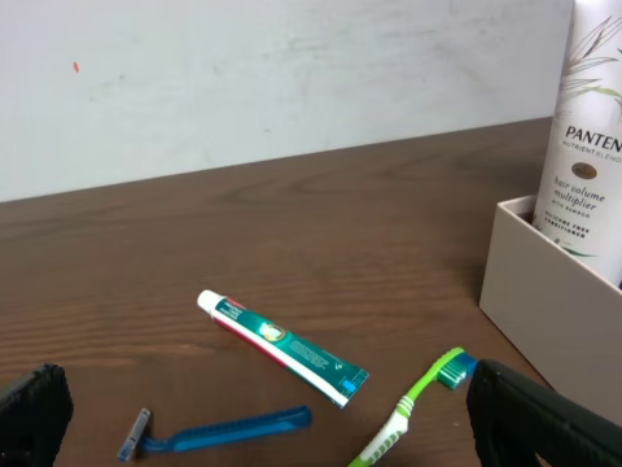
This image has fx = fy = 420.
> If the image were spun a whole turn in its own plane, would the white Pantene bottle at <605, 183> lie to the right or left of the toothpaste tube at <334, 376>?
Right.
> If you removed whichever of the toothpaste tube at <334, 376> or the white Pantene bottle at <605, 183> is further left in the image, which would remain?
The white Pantene bottle.
